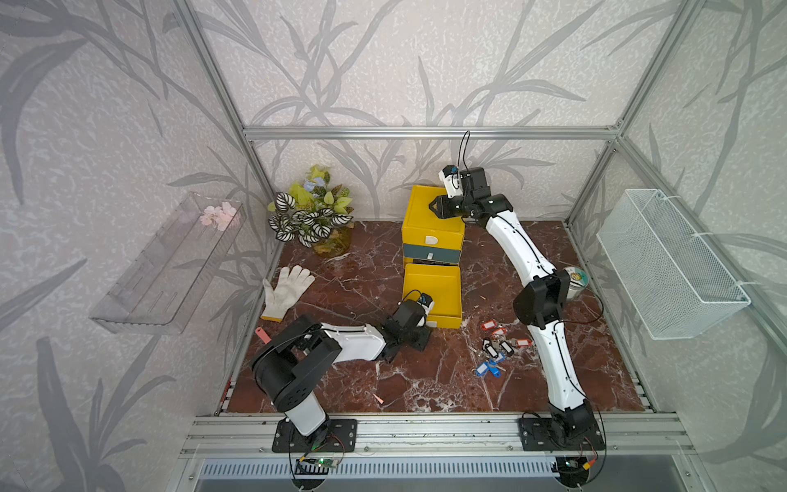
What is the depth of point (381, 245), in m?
1.155
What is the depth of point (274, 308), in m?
0.975
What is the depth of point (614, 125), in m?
0.954
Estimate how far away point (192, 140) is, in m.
0.776
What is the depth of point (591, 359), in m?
0.879
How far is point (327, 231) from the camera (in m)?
0.937
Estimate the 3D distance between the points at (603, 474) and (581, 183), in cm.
90.9
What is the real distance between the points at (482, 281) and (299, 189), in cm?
68.8
